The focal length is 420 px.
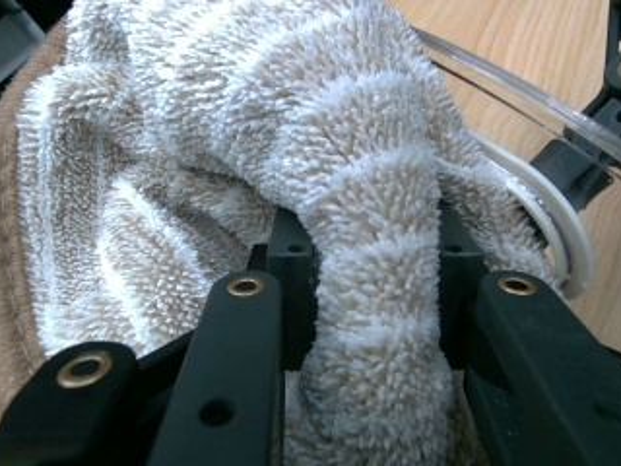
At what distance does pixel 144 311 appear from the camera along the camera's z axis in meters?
0.103

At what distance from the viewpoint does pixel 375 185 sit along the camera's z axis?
0.256 ft

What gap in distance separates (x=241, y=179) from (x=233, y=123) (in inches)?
0.72

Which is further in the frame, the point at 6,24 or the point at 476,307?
the point at 6,24

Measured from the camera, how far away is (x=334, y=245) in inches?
3.12

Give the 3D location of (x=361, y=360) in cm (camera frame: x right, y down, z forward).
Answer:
(0.9, 2.2, 7.3)

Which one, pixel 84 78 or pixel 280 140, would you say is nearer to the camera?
pixel 280 140

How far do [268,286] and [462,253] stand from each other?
0.037m

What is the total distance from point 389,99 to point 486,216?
0.035m

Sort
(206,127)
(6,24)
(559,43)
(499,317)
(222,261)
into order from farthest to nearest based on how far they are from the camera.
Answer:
(6,24) → (559,43) → (222,261) → (206,127) → (499,317)

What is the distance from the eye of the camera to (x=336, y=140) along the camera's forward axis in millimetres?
81

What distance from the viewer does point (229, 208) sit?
10.6 centimetres

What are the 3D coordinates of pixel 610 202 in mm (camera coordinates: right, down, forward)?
(158, -16, 213)

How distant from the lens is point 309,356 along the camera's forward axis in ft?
0.262

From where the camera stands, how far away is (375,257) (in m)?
0.076

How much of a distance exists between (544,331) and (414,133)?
0.043m

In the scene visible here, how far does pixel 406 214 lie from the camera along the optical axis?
0.253ft

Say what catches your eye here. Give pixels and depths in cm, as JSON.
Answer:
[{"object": "towel", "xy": [307, 127], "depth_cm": 8.3}]
